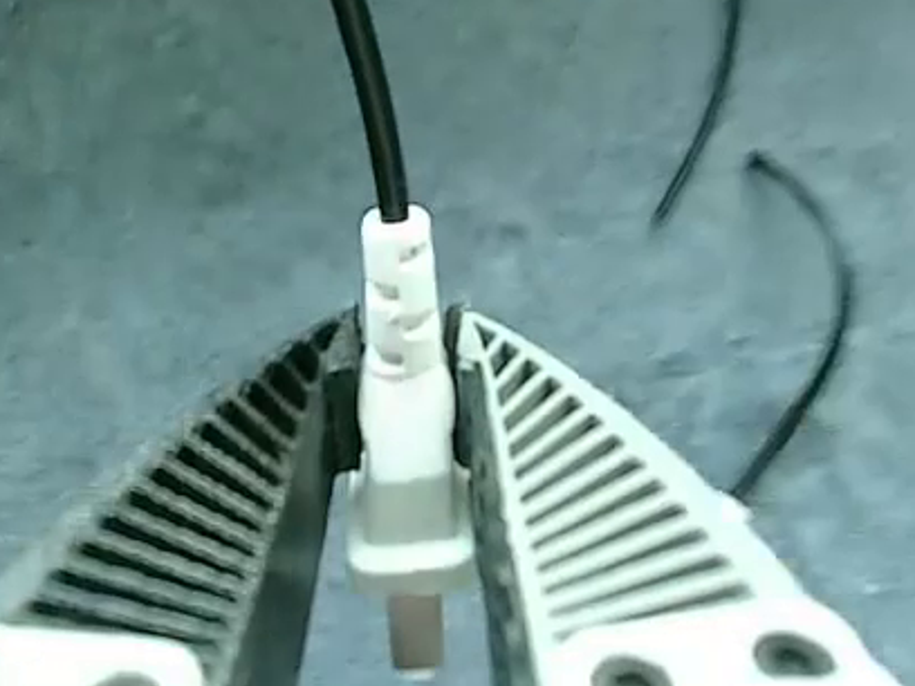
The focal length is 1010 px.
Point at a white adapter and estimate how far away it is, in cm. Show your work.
Position in the image: (413, 541)
Opposite edges: (411, 207), (411, 671)
Size in the image = 671 - 207 = 464 px
True size ~ 6.0 cm
Distance from the camera = focal length * true size / size in the image = 1010 * 6.0 / 464 = 13.1 cm
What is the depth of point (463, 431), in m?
0.121
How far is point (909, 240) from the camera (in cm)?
32.5
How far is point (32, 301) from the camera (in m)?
0.326
